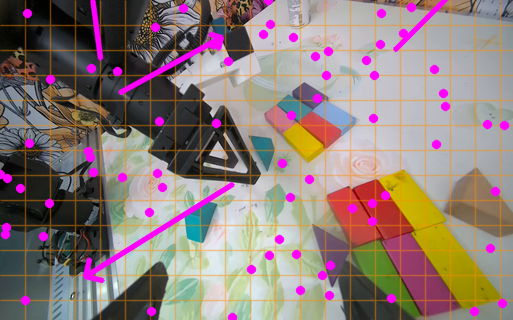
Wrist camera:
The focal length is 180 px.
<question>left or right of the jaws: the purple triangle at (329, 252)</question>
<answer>Right!</answer>
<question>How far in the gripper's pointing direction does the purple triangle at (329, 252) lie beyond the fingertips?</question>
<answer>Approx. 65 mm.</answer>
